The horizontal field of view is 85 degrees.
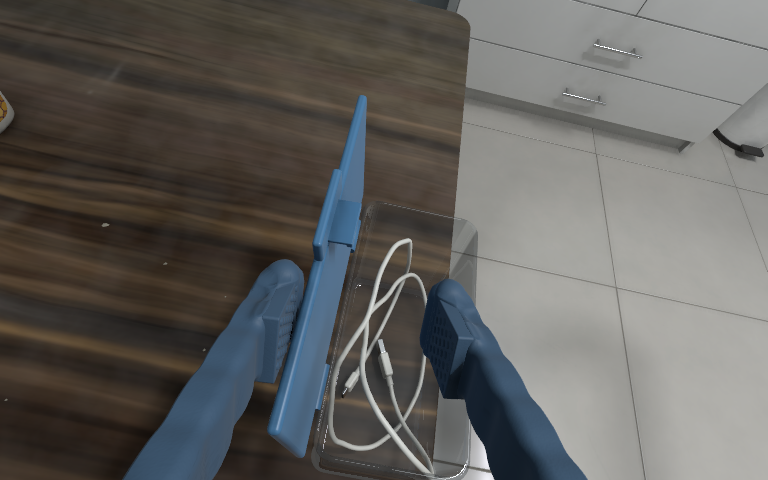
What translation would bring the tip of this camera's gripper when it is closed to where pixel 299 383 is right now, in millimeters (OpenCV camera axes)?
(-24, 27, -14)

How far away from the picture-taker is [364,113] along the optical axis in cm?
22.9

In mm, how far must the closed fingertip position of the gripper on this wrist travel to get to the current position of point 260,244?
269

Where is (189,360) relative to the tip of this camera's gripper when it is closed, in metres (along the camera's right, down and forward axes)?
(-0.154, 0.073, 0.177)

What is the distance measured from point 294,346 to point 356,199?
12.5cm

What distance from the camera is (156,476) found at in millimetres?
77

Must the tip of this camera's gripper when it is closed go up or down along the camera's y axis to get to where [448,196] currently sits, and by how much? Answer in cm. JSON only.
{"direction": "up", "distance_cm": 7.8}

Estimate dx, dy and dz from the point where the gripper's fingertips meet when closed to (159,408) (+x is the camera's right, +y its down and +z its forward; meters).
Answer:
(-0.167, 0.104, 0.155)

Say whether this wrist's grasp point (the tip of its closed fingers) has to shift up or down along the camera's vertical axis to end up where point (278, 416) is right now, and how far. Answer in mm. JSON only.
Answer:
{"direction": "down", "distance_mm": 31}

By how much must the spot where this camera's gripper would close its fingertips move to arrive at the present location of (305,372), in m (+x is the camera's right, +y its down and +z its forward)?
(-0.023, 0.026, -0.003)

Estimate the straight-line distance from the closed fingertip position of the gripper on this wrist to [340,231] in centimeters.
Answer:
3.3

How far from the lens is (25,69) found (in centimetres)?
48.4

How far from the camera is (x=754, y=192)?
1.727 m

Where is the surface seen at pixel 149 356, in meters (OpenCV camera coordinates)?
(-0.194, 0.096, 0.348)

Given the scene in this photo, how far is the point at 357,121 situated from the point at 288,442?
15.1 cm

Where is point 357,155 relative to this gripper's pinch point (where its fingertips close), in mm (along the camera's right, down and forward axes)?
(-6, -74, 54)

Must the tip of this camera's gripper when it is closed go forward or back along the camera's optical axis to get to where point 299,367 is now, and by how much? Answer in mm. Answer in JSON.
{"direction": "back", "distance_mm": 19}

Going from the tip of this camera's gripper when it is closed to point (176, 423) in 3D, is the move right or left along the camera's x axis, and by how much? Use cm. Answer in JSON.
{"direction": "left", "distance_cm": 3.6}

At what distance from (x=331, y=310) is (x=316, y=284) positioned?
60 millimetres

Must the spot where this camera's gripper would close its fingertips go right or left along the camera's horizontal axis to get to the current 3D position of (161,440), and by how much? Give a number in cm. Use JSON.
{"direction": "left", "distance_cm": 3.6}
